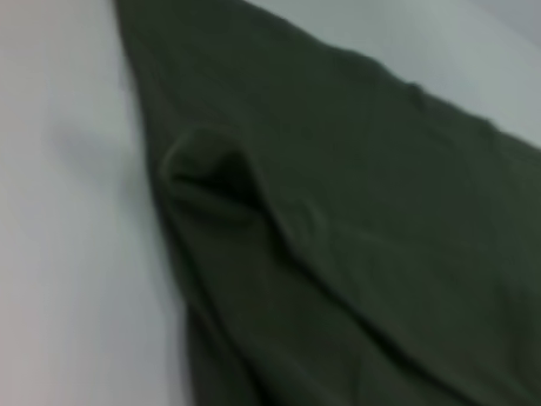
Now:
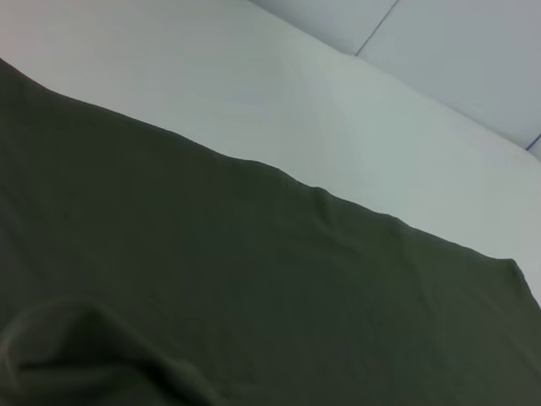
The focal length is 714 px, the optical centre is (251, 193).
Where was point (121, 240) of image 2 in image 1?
[248, 98]
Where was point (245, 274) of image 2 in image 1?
[356, 144]
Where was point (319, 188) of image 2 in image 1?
[415, 85]
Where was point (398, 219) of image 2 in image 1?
[489, 122]
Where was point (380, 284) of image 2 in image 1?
[477, 172]
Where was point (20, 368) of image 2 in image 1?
[177, 178]
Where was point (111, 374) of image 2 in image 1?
[254, 199]
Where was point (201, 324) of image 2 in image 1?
[324, 175]
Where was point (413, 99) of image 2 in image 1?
[494, 24]
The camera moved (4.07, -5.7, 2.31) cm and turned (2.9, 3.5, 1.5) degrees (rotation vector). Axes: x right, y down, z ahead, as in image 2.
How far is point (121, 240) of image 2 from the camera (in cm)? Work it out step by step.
Same point in image 1: (248, 98)
Lens distortion: small
Without the rotation = (248, 98) rotated by (-2.9, -3.5, -1.5) degrees = (202, 135)
Disparity in y = 135 - 240 = -105 px
Pixels from centre = 135 - 193 = -58 px
Depth = (focal length × move down - pixels from centre × move ahead) / disparity = (714 × (-5.7) - (-58) × 2.31) / (-105) = (-4069.8 - (-133.98)) / (-105) = -3935.82 / (-105) = 37.5 cm
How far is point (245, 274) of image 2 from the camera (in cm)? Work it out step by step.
Same point in image 1: (356, 144)
Lens distortion: small
Without the rotation = (356, 144) rotated by (-2.9, -3.5, -1.5) degrees = (311, 178)
Disparity in y = 178 - 274 = -96 px
Pixels from centre = 178 - 193 = -15 px
Depth = (focal length × move down - pixels from centre × move ahead) / disparity = (714 × (-5.7) - (-15) × 2.31) / (-96) = (-4069.8 - (-34.65)) / (-96) = -4035.15 / (-96) = 42.0 cm
